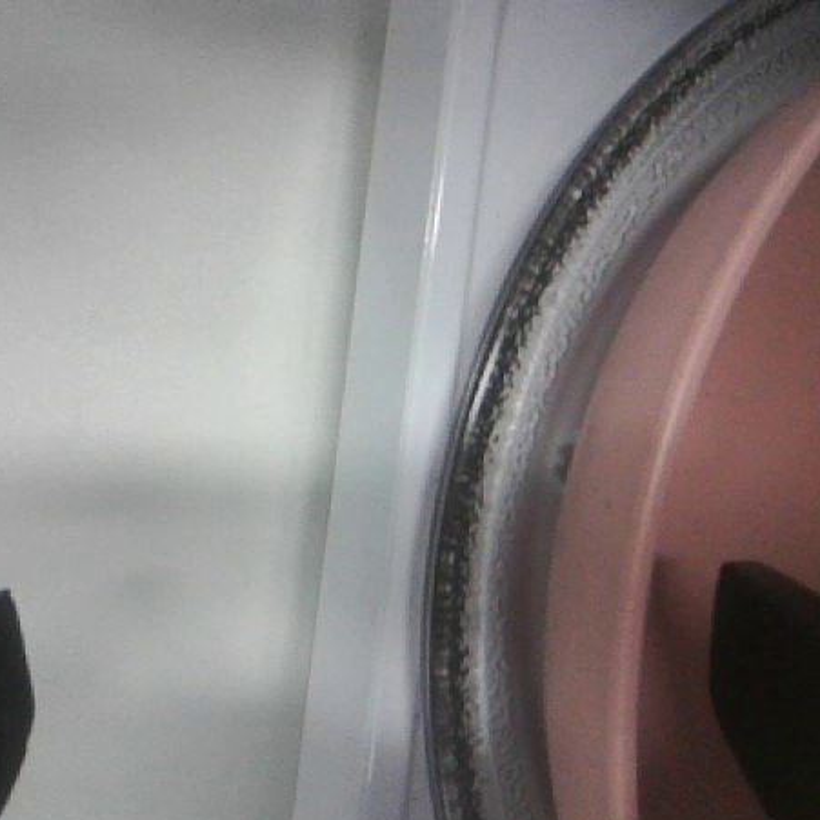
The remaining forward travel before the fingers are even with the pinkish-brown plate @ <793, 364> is 41 millimetres.
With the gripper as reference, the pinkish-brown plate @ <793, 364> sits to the right.
